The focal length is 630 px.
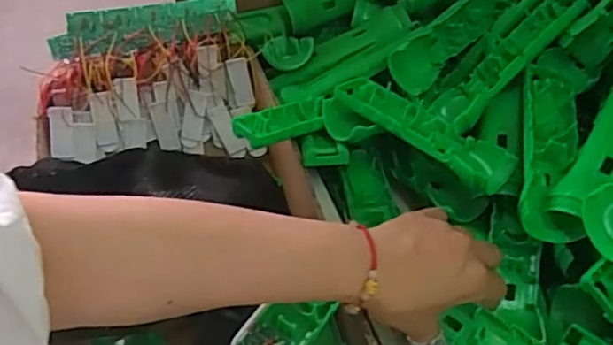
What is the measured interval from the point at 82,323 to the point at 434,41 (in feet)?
1.23

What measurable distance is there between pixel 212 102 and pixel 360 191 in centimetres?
18.1

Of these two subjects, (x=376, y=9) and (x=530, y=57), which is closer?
(x=530, y=57)

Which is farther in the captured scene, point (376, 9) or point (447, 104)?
point (376, 9)

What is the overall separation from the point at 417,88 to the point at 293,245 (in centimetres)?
25.8

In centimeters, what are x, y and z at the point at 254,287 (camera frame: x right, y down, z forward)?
(-2.9, 6.5, 35.4)

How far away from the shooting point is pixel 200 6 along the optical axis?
63.7 centimetres

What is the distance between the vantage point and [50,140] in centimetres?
57.2

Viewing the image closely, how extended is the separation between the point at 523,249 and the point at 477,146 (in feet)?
0.30

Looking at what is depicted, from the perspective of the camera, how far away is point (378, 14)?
63.8cm

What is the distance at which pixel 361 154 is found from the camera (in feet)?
1.88

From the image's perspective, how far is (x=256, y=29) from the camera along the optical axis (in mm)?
693

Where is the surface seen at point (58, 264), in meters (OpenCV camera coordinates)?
(-0.124, 0.046, 0.315)

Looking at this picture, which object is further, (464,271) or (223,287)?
(464,271)

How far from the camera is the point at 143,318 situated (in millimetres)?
352

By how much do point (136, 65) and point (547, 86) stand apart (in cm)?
36.8

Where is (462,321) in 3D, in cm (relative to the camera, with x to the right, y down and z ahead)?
(11.4, 10.9, 45.9)

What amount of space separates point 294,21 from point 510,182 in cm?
32.1

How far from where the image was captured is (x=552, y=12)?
0.54 m

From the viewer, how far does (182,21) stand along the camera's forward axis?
62.0 centimetres

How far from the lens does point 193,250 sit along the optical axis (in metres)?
0.34

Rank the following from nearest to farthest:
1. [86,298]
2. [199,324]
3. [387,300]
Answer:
[86,298] < [387,300] < [199,324]

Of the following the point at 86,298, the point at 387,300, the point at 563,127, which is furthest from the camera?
the point at 563,127
